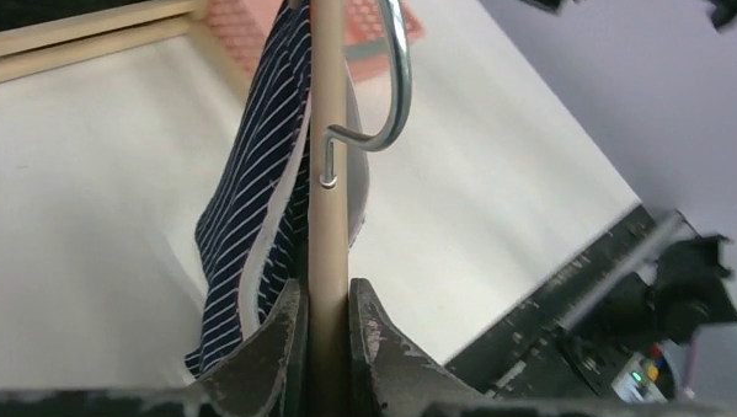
Prompt: From where this photo was taken, how far away is the surface at (10, 266)?
A) 19cm B) 36cm
Response: B

Prompt: How long would a straight line from the surface at (10, 266) to the surface at (452, 33) be?
A) 39cm B) 64cm
Response: B

Prompt: What distance separates the surface at (33, 254) from the camera?
A) 54cm B) 37cm
Response: B

Prompt: I want to know how far the surface at (175, 161) is from the camera.
A) 46cm B) 86cm
Response: A

Prompt: Need depth of the surface at (373, 372) from the camera.
A) 18cm B) 8cm
Response: B

Prompt: which one is more distant the surface at (192, 346) or the surface at (452, 33)
A) the surface at (452, 33) B) the surface at (192, 346)
Response: A

Prompt: Tell me the distance from the viewpoint to the surface at (482, 75).
A) 51cm B) 77cm C) 117cm
Response: B

